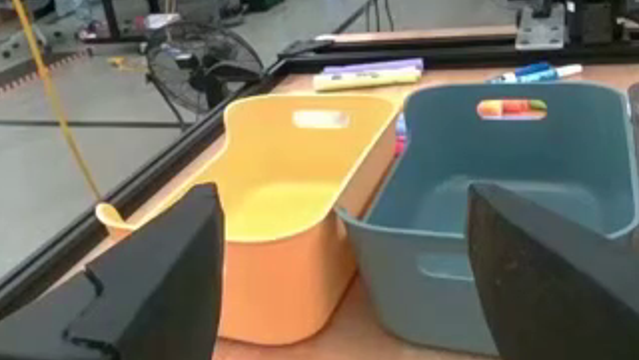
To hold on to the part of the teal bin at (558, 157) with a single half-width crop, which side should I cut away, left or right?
left
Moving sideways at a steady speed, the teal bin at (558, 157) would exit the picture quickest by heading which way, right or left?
right
